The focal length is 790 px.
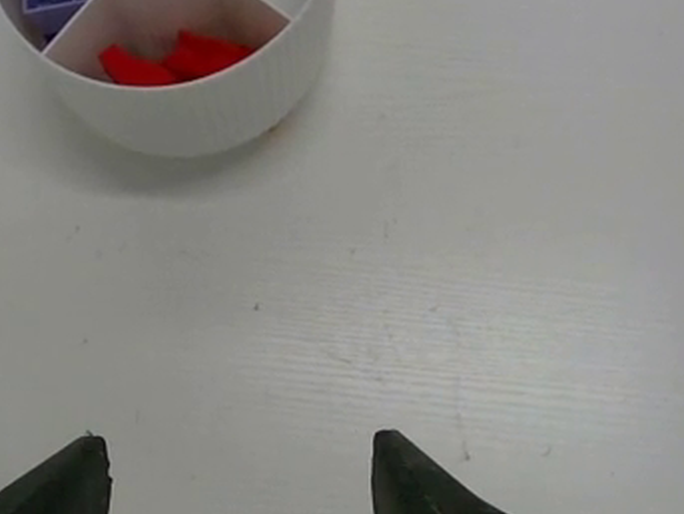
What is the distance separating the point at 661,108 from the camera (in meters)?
0.421

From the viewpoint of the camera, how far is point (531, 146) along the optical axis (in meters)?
0.414

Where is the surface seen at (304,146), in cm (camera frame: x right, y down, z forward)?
(-2.0, -5.6, 41.2)

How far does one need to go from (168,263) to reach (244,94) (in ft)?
0.331

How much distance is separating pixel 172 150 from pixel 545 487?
236 mm

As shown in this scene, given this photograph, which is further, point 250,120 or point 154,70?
point 250,120

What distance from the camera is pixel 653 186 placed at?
0.410 meters

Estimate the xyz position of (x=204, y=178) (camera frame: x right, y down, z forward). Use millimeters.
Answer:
(-71, -40, 407)

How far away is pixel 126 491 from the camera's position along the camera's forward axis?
362 millimetres

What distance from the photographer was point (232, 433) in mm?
371

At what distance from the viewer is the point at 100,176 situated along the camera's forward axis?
1.333ft

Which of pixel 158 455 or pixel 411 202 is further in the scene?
pixel 411 202

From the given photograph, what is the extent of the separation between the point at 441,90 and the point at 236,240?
0.131 meters

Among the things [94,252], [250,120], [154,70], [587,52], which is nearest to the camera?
[154,70]

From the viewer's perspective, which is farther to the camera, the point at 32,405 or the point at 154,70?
the point at 32,405

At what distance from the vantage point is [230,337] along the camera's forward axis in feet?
1.260

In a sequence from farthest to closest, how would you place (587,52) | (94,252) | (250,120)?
1. (587,52)
2. (94,252)
3. (250,120)

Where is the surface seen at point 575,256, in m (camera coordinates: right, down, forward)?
(0.113, 0.001, 0.399)

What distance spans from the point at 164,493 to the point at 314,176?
17.4 cm

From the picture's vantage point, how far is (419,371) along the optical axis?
1.251ft

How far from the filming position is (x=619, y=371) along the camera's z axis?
0.384m

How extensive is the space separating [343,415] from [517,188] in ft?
0.468

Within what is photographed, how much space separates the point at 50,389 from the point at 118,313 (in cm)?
5.0
